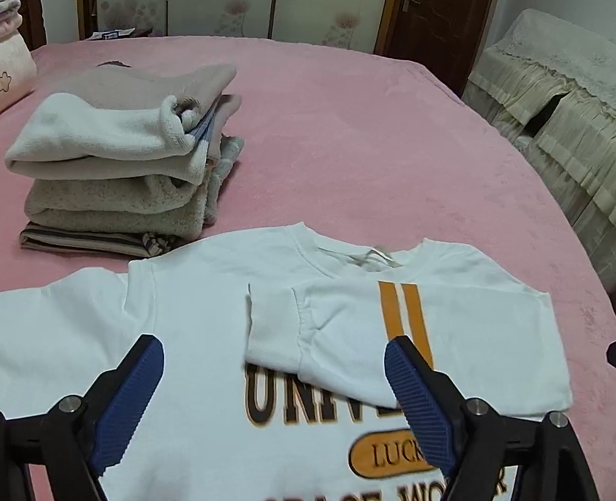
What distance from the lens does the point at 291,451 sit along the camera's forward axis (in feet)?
0.700

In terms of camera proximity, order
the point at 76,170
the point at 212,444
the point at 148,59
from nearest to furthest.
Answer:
the point at 212,444
the point at 76,170
the point at 148,59

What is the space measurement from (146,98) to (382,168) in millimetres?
383

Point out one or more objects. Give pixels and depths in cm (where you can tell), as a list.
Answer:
- cloth-covered cabinet (583, 125)
- small white sweatshirt (189, 328): 26.6 cm
- pink bed (349, 125): 62.9 cm

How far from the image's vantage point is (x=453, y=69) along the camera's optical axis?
241.8cm

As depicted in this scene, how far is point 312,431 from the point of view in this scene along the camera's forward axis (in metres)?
0.228

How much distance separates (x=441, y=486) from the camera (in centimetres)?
20.1

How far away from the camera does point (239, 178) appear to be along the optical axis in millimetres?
442

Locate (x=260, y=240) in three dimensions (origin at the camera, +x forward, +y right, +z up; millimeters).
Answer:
(348, -52, 11)

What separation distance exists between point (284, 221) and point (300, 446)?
0.263 meters

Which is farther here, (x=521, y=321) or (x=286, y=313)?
(x=521, y=321)

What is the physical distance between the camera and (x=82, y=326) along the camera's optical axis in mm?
237

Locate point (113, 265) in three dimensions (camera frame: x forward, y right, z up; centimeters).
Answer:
(30.3, -21.3, -1.6)

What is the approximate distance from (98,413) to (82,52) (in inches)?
63.66

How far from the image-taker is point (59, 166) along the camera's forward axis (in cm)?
25.0

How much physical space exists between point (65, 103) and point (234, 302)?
28.9cm

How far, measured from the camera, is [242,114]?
0.597 meters

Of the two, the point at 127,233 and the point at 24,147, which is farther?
the point at 127,233
